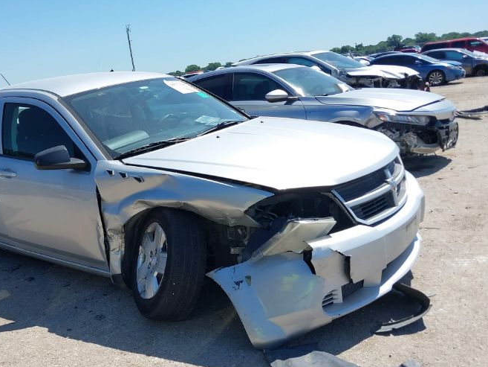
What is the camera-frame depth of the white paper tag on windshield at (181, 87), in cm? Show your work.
Edge pixels: (164, 80), (198, 92)
Physical size parallel to the image plane ≈ 33.8 cm
Apparent size = √((198 − 164)² + (92 − 80)²) = 36 px
Focal length ≈ 530 px
Distance = focal length × physical size / apparent size = 530 × 33.8 / 36 = 497.6 cm
